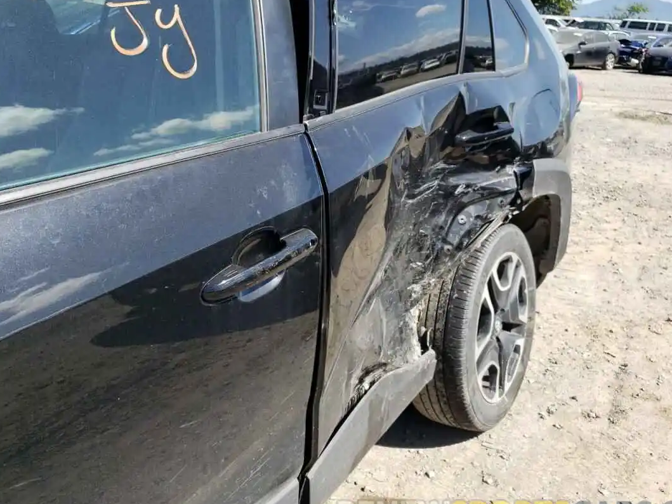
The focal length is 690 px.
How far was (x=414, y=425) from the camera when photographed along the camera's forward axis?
304 cm

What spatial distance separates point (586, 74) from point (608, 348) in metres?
19.8

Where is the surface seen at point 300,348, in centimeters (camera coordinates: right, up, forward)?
(-8, -23, 164)

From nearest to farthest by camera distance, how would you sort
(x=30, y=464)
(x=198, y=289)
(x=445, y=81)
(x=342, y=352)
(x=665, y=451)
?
(x=30, y=464) → (x=198, y=289) → (x=342, y=352) → (x=445, y=81) → (x=665, y=451)

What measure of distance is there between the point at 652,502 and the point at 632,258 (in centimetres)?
265

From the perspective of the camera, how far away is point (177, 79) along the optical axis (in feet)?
4.73

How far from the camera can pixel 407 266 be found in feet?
7.48

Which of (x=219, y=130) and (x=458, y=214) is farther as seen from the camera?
(x=458, y=214)

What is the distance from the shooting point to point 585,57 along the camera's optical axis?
2221 centimetres

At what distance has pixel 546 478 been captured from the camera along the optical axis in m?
2.71

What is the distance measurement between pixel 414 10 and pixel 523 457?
180cm

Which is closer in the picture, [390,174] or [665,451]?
[390,174]

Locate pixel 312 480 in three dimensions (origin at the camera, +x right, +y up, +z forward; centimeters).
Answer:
(-6, -59, 179)

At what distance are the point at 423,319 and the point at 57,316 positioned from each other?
1.62 m

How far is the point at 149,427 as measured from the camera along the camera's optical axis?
1.32 meters

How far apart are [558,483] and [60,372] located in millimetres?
2147

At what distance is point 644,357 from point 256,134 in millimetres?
2799

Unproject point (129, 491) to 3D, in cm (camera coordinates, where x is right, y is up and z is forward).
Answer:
(-39, -45, 132)

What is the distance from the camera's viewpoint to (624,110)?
12.7 m

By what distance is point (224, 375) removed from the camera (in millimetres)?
1450

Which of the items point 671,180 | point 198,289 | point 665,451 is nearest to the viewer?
point 198,289

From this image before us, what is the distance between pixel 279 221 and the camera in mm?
1492

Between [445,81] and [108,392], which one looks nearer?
[108,392]
